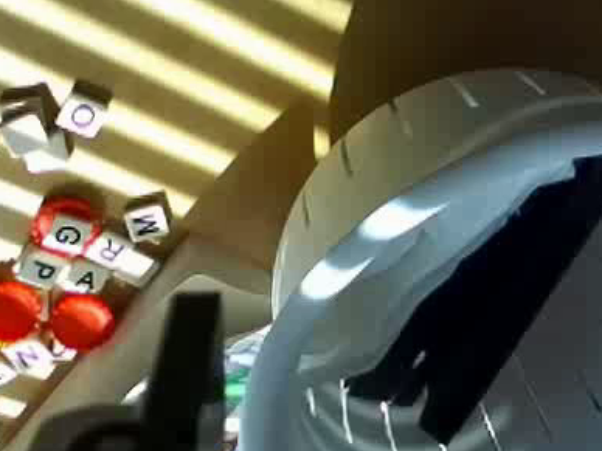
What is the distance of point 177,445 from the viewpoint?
118 mm

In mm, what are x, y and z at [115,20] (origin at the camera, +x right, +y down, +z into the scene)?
(-82, -90, 500)

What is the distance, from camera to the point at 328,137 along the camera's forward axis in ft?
1.83

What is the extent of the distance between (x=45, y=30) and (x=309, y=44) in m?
0.12

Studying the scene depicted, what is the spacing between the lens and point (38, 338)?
22.91 inches

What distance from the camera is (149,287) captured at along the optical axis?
1.909ft

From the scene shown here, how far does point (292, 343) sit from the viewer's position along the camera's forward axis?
1.376ft

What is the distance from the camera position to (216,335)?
145 mm

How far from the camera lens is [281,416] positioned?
1.456 ft

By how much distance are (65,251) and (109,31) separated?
116mm

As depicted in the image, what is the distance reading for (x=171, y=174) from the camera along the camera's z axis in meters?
0.55

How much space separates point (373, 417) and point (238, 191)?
13.1 cm

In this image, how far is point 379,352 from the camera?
50.6 centimetres

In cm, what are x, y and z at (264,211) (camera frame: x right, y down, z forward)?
(-1.8, -0.7, 57.6)

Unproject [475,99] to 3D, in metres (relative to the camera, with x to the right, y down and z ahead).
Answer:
(0.071, -0.051, 0.461)

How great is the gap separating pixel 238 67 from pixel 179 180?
66 millimetres

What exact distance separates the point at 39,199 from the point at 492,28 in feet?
0.76
